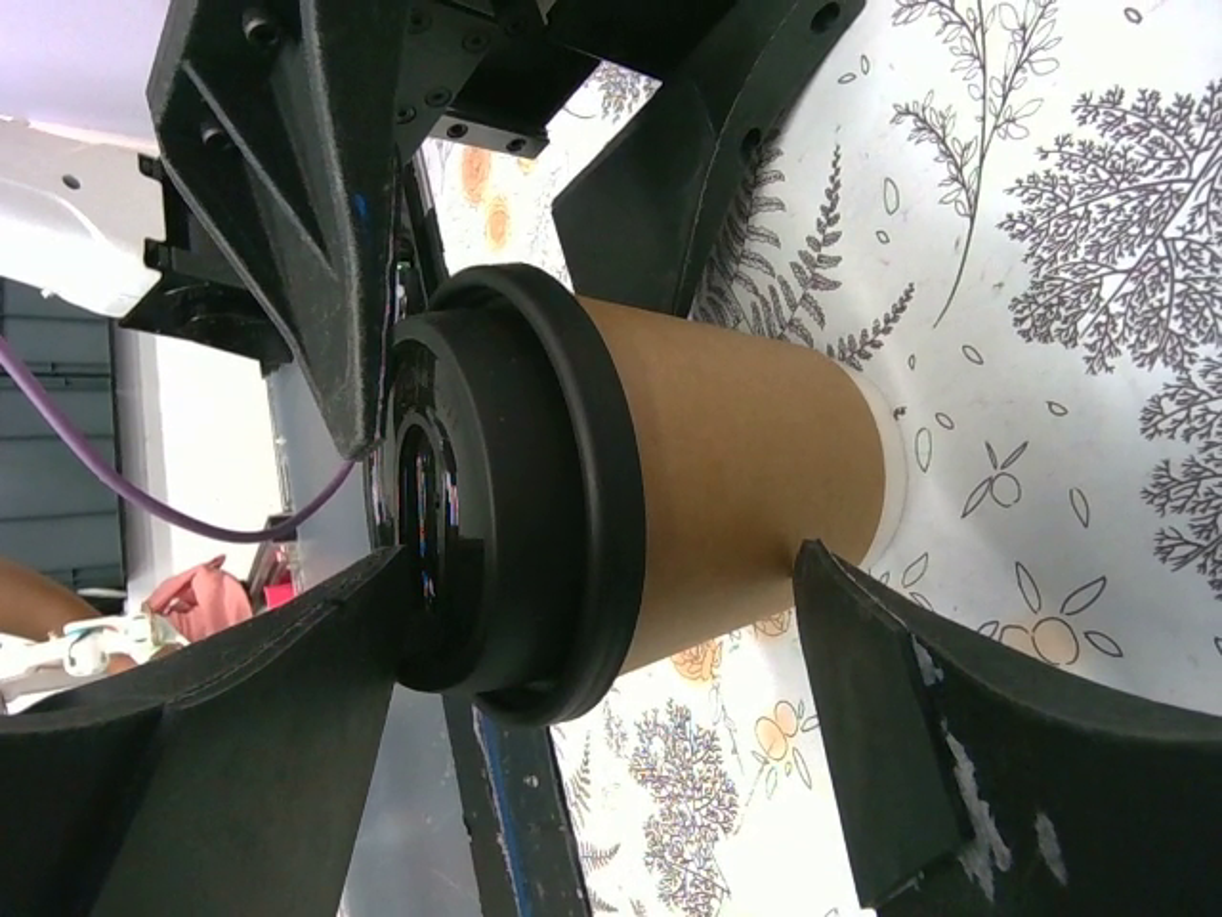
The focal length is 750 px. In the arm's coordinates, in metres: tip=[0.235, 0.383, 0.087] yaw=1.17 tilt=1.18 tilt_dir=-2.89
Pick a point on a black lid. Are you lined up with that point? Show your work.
Black lid: at (516, 491)
Where the gripper would land if lowered straight down: (604, 563)
Error right in the picture ≈ 0.018 m (as if seen from straight overhead; perspective puts the point's pixel left of the landing spot)
Error up in the picture ≈ 0.016 m
Picture right, in the arm's axes = (cos(yaw), sin(yaw)) = (cos(1.17), sin(1.17)) = (0.390, 0.921)
Picture up, in the arm's axes = (-sin(yaw), cos(yaw)) = (-0.921, 0.390)
Move = error right × picture right + error up × picture up = 0.018 × (0.390, 0.921) + 0.016 × (-0.921, 0.390) = (-0.008, 0.023) m
New position = tip + move = (0.235, 0.383) + (-0.008, 0.023) = (0.227, 0.406) m
Distance to move = √((-0.008)² + 0.023²) = 0.024 m
Lined up (within 0.02 m)? 0.024 ≥ 0.02, so no
